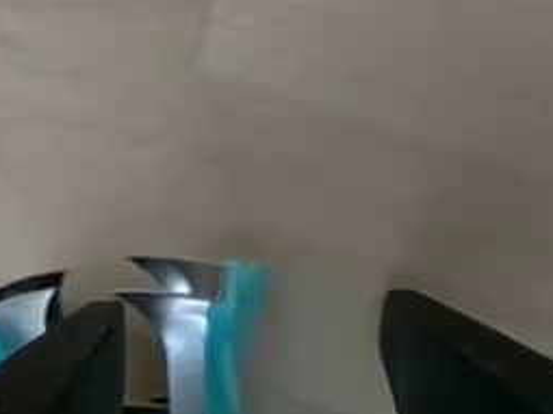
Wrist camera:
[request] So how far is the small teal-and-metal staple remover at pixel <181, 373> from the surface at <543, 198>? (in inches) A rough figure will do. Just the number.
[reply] 2
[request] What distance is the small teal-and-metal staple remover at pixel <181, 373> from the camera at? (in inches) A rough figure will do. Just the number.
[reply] 4
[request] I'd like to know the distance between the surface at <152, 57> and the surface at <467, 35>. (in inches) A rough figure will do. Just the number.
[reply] 2
